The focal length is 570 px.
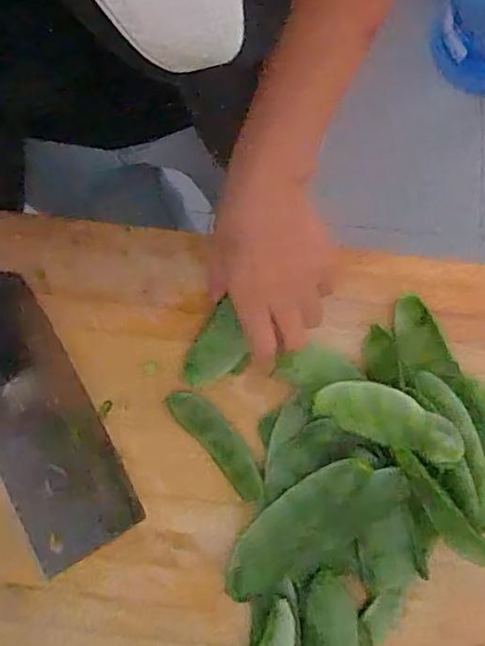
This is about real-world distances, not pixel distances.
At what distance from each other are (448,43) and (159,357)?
107.0 centimetres

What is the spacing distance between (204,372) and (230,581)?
0.14 meters

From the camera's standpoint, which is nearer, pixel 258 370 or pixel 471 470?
pixel 471 470

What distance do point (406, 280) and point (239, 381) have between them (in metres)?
0.15

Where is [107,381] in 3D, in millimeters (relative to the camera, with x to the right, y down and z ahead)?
(-94, 41, 405)

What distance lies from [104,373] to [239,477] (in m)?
0.12

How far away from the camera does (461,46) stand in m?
1.12

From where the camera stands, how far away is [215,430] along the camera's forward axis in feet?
1.32

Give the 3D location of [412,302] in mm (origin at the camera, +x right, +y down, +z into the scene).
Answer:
(123, -15, 402)

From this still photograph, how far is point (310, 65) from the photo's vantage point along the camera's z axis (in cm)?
29.8

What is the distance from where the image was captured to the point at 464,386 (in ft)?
1.24

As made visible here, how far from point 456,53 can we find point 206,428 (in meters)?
1.08

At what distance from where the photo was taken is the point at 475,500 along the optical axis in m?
0.36

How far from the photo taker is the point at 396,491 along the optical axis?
0.36 meters

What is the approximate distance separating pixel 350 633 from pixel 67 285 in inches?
11.79

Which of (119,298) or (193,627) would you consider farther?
(119,298)

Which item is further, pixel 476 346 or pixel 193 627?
pixel 476 346

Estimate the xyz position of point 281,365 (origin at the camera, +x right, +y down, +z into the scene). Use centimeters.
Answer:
(2.8, 3.0, 40.4)

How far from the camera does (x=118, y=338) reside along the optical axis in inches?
16.13

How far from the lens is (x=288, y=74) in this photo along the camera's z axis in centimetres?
30.2

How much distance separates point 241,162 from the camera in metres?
0.33
